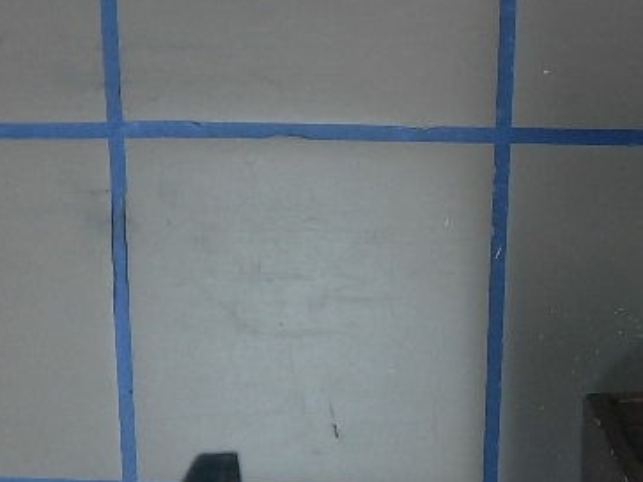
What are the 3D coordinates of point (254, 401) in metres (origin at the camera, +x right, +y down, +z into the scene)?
(-0.043, 0.104, 0.545)

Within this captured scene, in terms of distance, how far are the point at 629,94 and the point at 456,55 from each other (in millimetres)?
107

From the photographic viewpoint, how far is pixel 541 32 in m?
0.485

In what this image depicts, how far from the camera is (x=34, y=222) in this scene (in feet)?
1.800

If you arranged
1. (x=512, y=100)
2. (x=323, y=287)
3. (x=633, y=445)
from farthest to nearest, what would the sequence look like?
1. (x=323, y=287)
2. (x=512, y=100)
3. (x=633, y=445)

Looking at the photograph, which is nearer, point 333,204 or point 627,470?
point 627,470

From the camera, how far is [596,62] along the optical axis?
18.99 inches

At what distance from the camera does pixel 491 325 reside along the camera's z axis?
0.515m

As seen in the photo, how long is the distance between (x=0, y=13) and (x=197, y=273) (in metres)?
0.195

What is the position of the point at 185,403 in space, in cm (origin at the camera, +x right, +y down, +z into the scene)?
(-8.8, 10.5, 55.2)

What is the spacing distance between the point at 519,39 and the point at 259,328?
242mm

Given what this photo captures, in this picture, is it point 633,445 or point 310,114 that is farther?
point 310,114

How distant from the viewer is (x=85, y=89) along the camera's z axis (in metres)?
0.531

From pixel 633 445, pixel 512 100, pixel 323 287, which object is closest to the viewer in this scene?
pixel 633 445

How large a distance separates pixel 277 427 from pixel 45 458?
0.513 ft

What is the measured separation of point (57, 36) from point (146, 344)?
197 millimetres

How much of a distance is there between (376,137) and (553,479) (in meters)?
0.248

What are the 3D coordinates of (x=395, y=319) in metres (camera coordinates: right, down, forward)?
(0.047, 0.050, 0.523)

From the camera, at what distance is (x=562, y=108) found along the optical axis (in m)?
0.489

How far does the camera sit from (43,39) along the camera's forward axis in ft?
1.741

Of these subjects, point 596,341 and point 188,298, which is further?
point 188,298

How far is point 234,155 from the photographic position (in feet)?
1.717

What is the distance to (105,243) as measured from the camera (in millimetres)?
544
